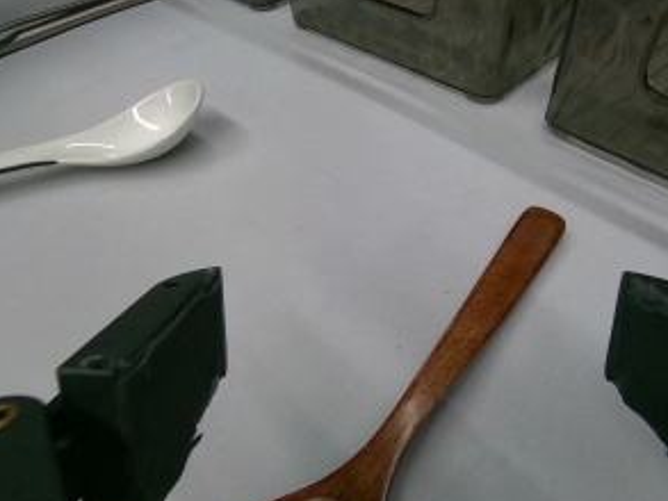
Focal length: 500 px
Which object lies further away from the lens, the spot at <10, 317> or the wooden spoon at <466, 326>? spot at <10, 317>
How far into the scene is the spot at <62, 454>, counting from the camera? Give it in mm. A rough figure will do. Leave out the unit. 62
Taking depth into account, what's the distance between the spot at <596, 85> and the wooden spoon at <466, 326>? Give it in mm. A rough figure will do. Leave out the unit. 109
